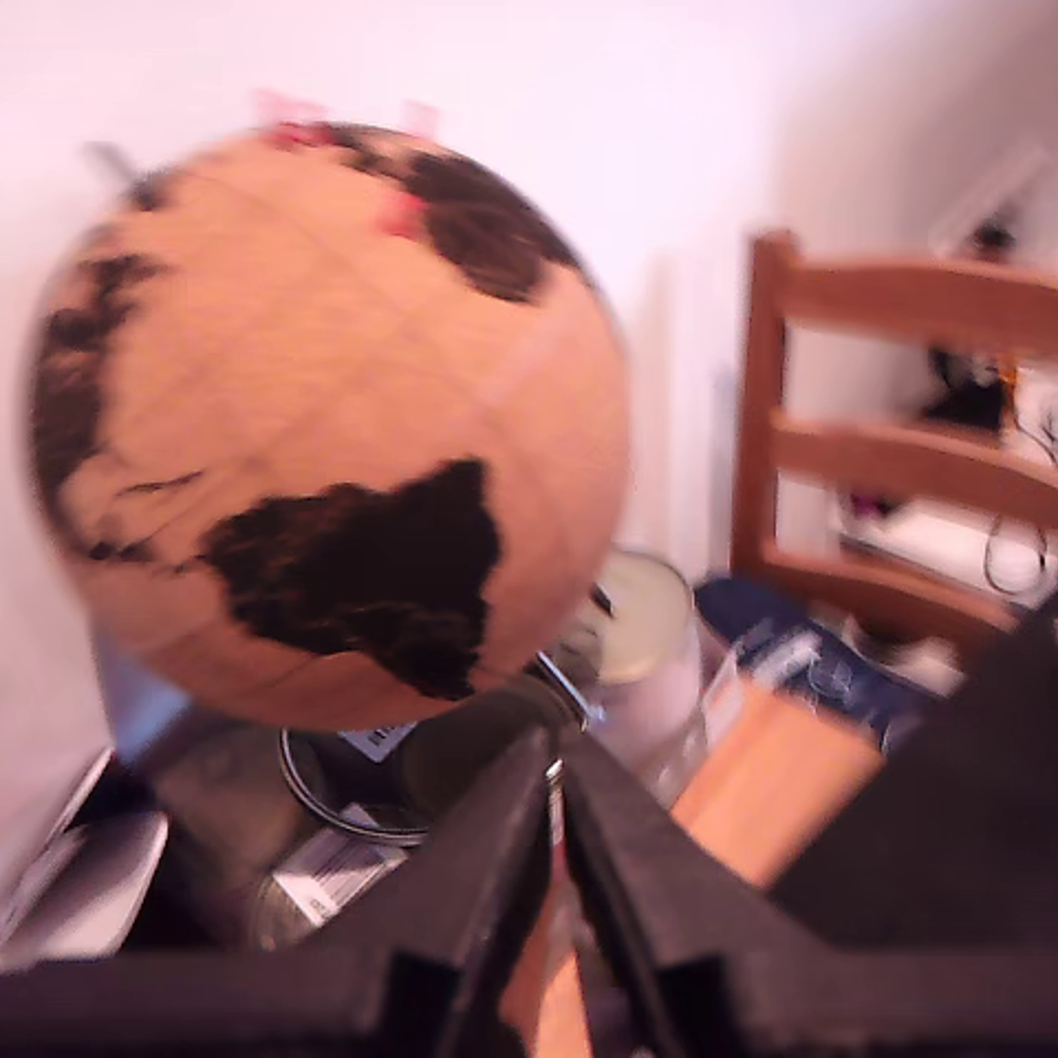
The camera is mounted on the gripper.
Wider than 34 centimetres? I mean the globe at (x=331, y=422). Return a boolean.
false
